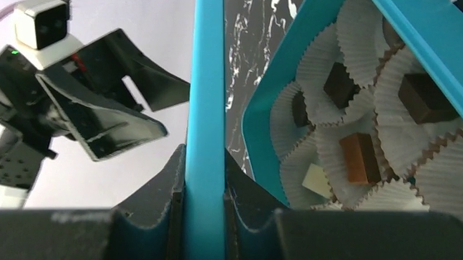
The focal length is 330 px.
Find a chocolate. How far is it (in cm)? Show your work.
Pixel: (422, 97)
Endpoints: (405, 75), (438, 121)
Apparent span = sqrt((438 - 405)^2 + (121 - 75)^2) = 57 px
Physical span ≈ 3.1 cm
Distance = focal length * physical span / apparent span = 330 * 3.1 / 57 = 17.9 cm
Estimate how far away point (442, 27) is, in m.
0.160
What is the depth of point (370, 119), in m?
0.219
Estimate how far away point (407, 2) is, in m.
0.169
